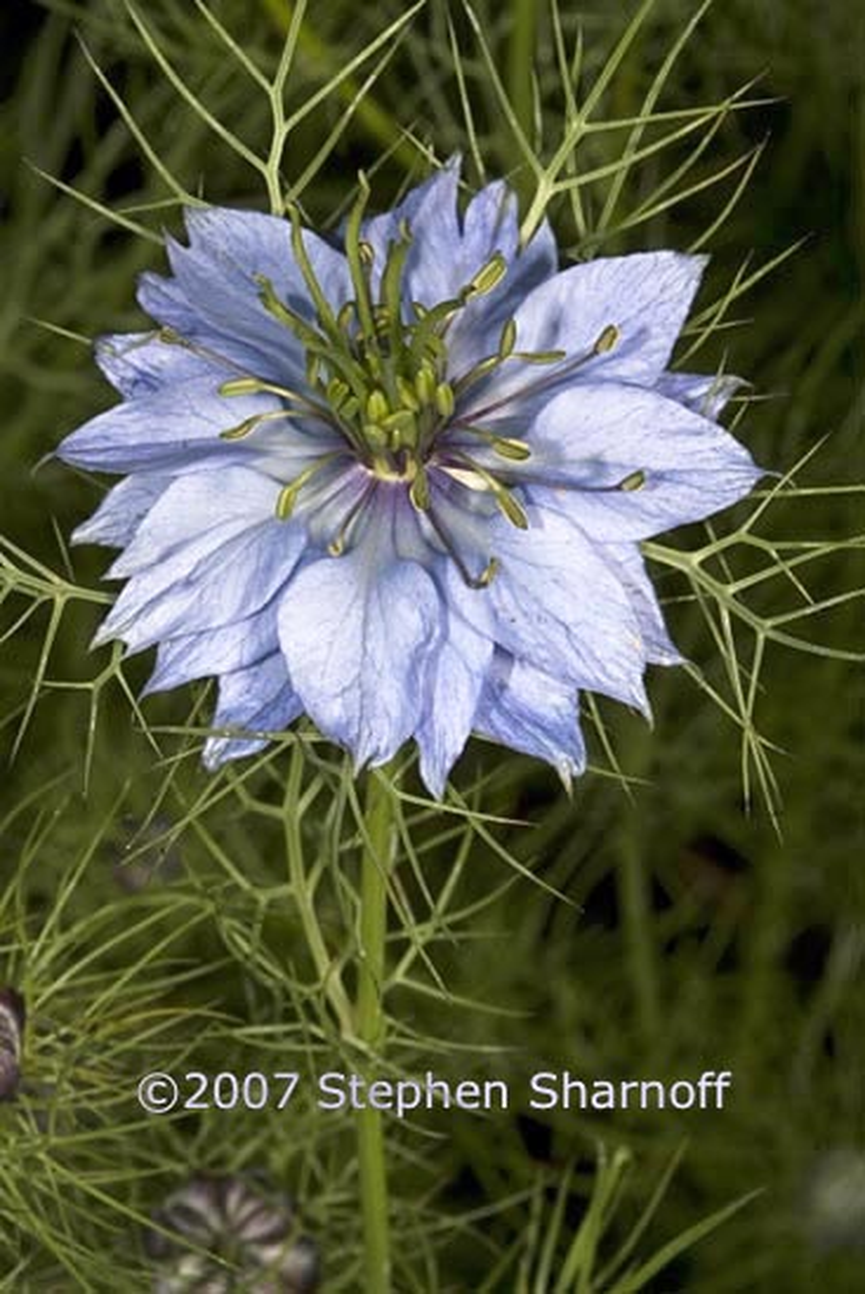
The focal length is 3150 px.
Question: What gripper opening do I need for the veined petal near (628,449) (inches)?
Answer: 0.4 inches.

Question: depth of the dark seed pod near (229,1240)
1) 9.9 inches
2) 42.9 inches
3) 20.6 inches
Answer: 1) 9.9 inches

